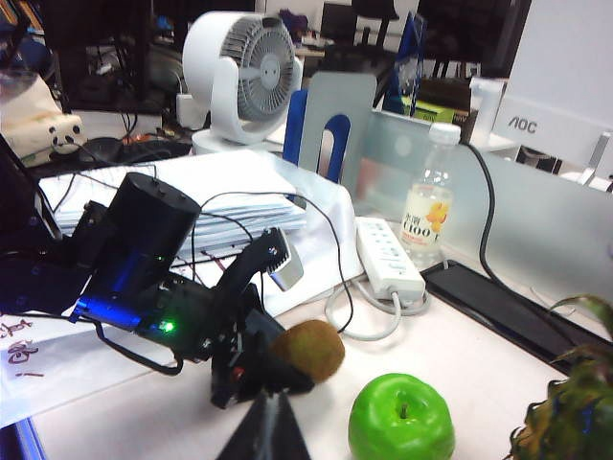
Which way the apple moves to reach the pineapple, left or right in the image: right.
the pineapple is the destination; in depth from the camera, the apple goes closer
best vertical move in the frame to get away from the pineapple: up
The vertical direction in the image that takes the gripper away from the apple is up.
